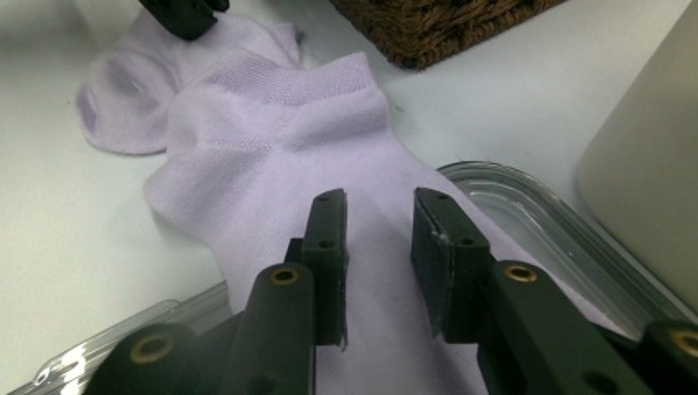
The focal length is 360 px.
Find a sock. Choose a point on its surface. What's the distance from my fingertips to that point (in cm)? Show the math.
Where the fingertips would meet: pixel (376, 218), depth ≈ 11.2 cm
Sock: pixel (153, 61), depth ≈ 17.2 cm
Forward = object depth - fingertip depth = 17.2 - 11.2 = 6.0 cm
Right of the fingertips ≈ -10.3 cm
Down from the fingertips ≈ -7.2 cm
Total distance = √(forward² + right² + down²) = √(6.0² + (-10.3)² + (-7.2)²) = 13.9 cm
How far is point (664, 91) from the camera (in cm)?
8.5
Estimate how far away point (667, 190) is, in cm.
9.3
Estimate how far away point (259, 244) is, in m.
0.108
